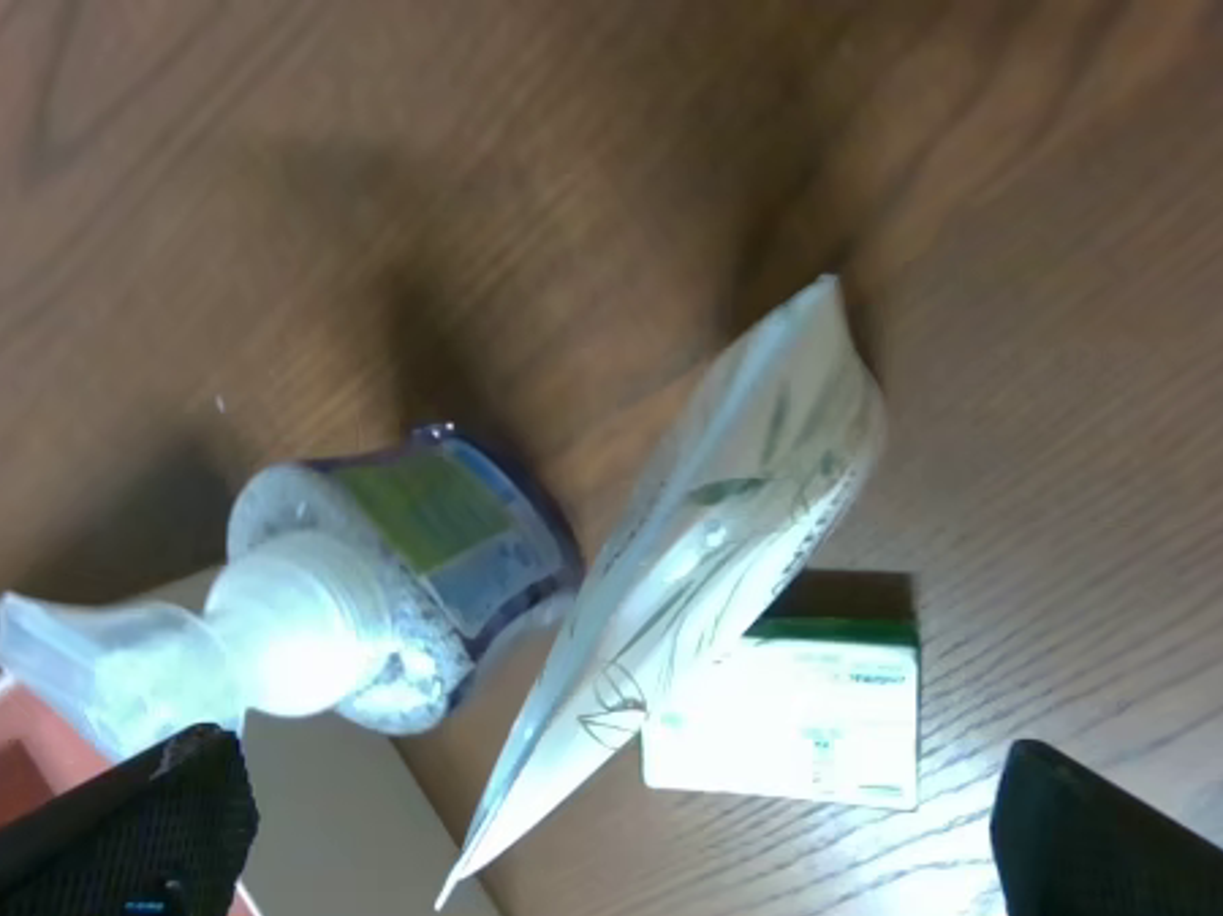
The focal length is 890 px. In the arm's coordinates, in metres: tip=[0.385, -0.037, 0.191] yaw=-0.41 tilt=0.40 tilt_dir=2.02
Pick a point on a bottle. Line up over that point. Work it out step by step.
Bottle: pixel (403, 553)
Spot straight below the gripper: (804, 492)
Offset right in the image ≈ -0.092 m
Offset up in the image ≈ -0.005 m
Image right, in the arm's axes = (cos(yaw), sin(yaw)) = (cos(-0.41), sin(-0.41)) = (0.917, -0.399)
Image up, in the arm's axes = (-sin(yaw), cos(yaw)) = (0.399, 0.917)
Move = offset right · image right + offset up · image up = -0.092 · (0.917, -0.399) + (-0.005) · (0.399, 0.917) = (-0.086, 0.032) m
Target = tip + move = (0.385, -0.037) + (-0.086, 0.032) = (0.299, -0.005) m
Length of the move = √((-0.086)² + 0.032²) = 0.092 m
Already lined up (within 0.02 m)? 0.092 ≥ 0.02, so no
